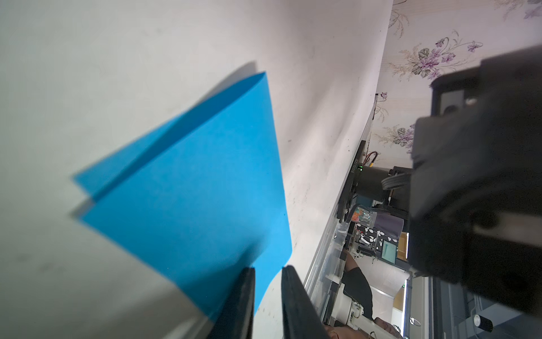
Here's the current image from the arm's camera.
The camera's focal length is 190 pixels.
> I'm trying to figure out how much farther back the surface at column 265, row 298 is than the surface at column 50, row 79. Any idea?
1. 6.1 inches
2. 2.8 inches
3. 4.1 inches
3
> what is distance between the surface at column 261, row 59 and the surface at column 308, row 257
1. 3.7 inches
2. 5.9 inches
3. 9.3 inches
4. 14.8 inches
3
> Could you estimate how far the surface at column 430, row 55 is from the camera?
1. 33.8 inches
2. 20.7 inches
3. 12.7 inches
2
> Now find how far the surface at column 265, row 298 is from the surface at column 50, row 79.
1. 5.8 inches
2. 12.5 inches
1
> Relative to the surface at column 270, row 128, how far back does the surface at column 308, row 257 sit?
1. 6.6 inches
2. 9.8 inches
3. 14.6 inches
1
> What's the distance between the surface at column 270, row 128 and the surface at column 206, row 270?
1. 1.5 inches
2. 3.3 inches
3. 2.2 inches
3
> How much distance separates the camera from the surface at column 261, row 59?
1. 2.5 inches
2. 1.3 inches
1
